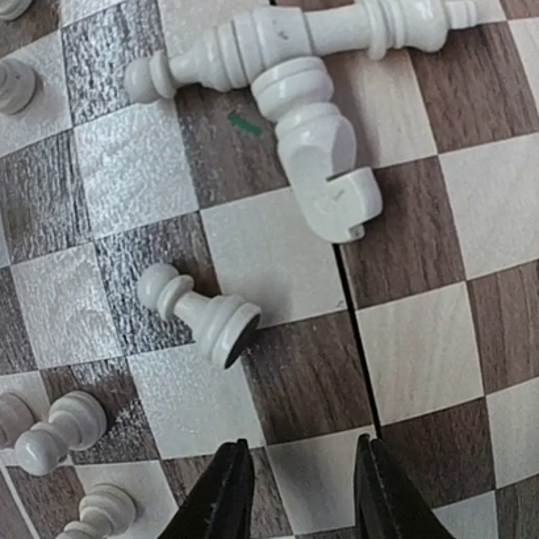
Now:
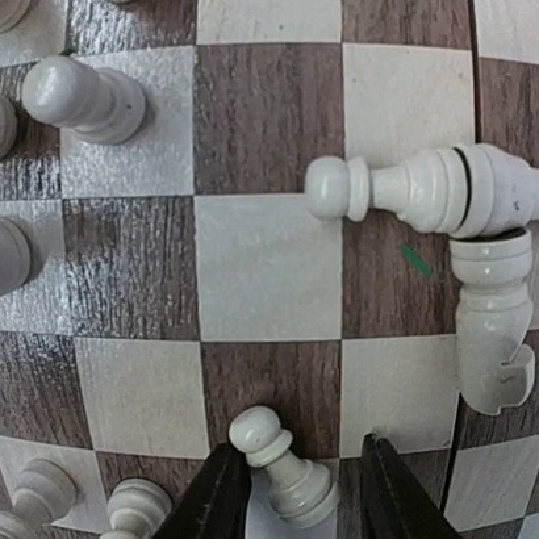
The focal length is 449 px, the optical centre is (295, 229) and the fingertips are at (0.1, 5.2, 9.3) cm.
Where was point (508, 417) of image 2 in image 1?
[402, 266]
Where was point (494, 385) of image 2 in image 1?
[331, 206]
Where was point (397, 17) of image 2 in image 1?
out of view
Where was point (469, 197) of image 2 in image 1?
[237, 41]
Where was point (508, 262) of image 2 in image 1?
[288, 80]
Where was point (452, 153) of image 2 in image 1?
[227, 21]
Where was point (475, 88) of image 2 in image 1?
out of view
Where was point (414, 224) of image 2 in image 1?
[210, 83]
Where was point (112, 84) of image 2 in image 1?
[5, 66]
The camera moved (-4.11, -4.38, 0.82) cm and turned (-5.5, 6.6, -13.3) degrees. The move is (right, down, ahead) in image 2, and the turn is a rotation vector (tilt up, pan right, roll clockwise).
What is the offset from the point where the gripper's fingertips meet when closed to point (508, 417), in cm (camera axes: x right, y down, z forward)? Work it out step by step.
In image 1: (402, 266)
Lens distortion: too large to triangulate
Estimated depth: about 9.6 cm
Right of the camera: about 5.3 cm
Down from the camera: about 4.6 cm
From the fingertips = (right, down, depth) - fingertips = (5.3, 4.6, 9.6) - (0.1, 5.2, 9.3) = (5.2, -0.6, 0.3) cm
If I closed now, would that point be between the fingertips? no
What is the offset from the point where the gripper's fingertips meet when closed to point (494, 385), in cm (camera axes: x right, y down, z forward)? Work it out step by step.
In image 1: (331, 206)
Lens distortion: too large to triangulate
Estimated depth: about 8.0 cm
Right of the camera: about 4.0 cm
Down from the camera: about 3.1 cm
From the fingertips = (right, down, depth) - fingertips = (4.0, 3.1, 8.0) - (0.1, 5.2, 9.3) = (3.9, -2.1, -1.3) cm
If I closed now, would that point be between the fingertips? no
